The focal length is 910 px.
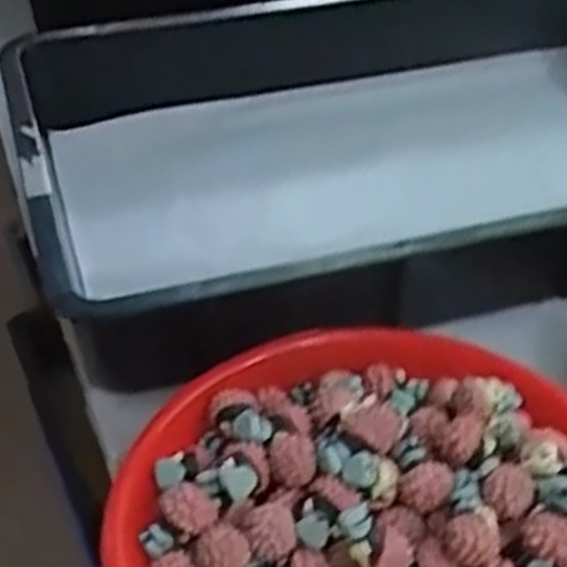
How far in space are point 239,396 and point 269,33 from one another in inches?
11.55

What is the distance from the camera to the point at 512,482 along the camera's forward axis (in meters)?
0.32

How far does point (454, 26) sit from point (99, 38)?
0.23 m

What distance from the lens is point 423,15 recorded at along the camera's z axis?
622 mm

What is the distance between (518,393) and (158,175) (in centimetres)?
25.6

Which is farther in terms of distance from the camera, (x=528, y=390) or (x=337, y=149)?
(x=337, y=149)

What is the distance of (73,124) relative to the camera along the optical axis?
1.829 feet

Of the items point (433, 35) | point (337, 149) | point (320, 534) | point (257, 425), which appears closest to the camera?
point (320, 534)

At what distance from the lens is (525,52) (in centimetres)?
64.2

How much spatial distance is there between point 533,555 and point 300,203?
0.27m

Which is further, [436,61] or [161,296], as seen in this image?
[436,61]

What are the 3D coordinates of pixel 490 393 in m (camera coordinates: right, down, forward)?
(0.085, 0.045, 0.367)

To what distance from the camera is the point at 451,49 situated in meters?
0.64

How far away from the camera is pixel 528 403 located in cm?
37.5

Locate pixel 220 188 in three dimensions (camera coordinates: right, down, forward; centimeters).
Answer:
(-3.6, -5.2, 53.2)

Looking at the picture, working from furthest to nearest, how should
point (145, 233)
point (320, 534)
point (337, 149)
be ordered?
point (337, 149) → point (145, 233) → point (320, 534)

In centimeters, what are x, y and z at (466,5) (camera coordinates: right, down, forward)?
(12.1, -18.0, 62.6)

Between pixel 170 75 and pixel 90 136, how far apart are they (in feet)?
0.21

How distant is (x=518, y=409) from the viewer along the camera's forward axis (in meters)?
0.38

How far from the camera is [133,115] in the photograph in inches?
22.65

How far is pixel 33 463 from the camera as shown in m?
1.96

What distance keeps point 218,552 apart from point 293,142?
30.7 centimetres

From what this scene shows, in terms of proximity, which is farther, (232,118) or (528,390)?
(232,118)
